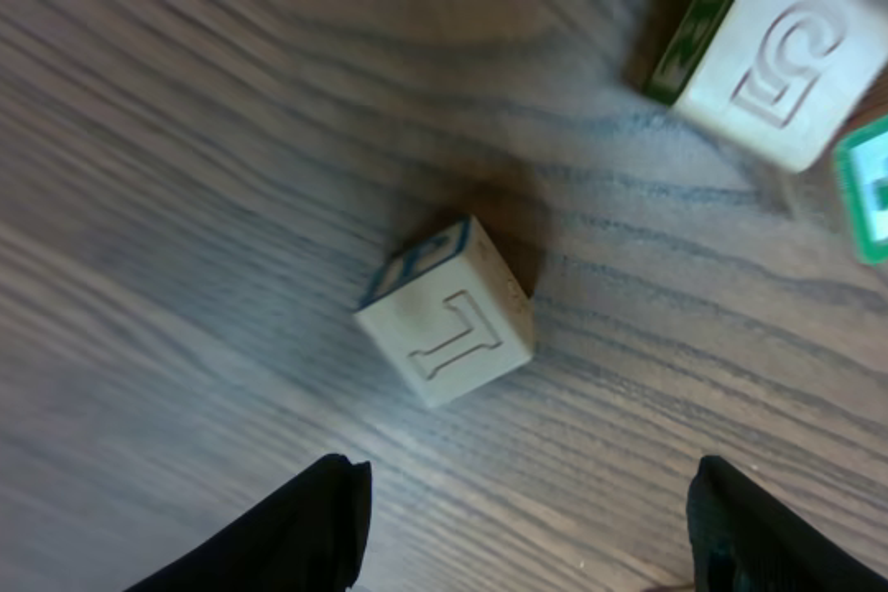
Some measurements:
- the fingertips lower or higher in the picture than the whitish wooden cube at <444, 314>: Lower.
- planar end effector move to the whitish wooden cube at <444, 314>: Left 1.4 centimetres; up 1.7 centimetres.
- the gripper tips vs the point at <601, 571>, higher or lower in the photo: Higher.
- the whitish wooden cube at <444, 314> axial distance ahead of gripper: 3.3 centimetres.
